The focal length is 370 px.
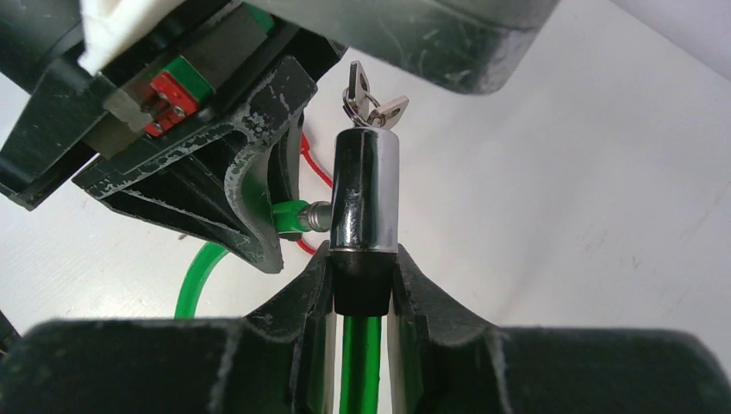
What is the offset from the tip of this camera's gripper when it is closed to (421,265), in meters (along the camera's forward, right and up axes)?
(0.206, 0.052, -0.039)

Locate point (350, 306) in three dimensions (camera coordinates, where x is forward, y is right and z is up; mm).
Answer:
(112, -5, -30)

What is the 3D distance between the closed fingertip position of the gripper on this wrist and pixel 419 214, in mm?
226

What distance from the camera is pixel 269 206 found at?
0.13 metres

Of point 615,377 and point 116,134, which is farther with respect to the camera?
point 116,134

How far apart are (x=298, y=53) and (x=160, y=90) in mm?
39

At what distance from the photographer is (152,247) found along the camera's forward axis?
35.2 centimetres

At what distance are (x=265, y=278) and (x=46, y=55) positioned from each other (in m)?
0.29

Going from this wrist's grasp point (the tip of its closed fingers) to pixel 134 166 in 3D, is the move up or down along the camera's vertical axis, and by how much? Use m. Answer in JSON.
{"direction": "up", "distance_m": 0.027}

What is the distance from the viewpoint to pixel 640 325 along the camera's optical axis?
345 mm

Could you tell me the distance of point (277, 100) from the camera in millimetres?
76

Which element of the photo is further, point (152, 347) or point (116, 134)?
point (116, 134)

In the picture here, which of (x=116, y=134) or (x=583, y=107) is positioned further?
(x=583, y=107)

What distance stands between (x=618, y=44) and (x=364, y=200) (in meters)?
0.48

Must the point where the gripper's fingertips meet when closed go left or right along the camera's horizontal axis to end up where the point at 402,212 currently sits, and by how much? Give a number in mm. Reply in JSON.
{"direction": "right", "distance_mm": 36}

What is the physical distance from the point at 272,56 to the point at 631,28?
0.53 metres

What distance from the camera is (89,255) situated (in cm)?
34.8

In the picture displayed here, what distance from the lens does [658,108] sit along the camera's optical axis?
1.354 feet

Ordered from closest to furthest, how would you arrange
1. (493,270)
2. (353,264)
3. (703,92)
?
(353,264)
(493,270)
(703,92)

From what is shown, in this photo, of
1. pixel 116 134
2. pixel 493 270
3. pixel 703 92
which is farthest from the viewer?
pixel 703 92

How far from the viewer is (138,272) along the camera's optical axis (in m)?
0.34

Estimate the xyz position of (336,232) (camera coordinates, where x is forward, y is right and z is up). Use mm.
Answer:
(117, -10, -8)

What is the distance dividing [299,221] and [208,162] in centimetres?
3.9

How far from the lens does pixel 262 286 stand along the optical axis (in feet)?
1.13

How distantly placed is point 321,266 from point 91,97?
6.9 cm

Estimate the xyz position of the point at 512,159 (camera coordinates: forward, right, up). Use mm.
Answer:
(389, 151, 49)

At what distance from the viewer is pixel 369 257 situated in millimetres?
112
